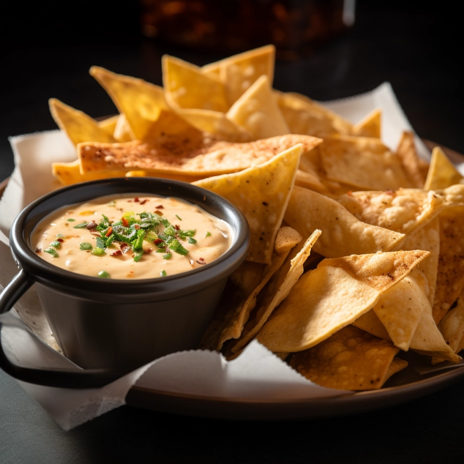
Q1. How long is the bowl rim located at (130, 284) from one end to the other (cm)?
A1. 8.3 centimetres.

Q2. Compare the melted cheese sauce located at (125, 259) with the crispy tortilla chip located at (187, 154) and say which is bigger.
A2. The crispy tortilla chip.

Q3. I'm trying to figure out if the crispy tortilla chip located at (187, 154) or the melted cheese sauce located at (125, 259) is closer to the camera. Which?
A3. The melted cheese sauce.

Q4. Depth estimate for the bowl rim located at (130, 284), please. [cm]
A4. 30.9 centimetres.

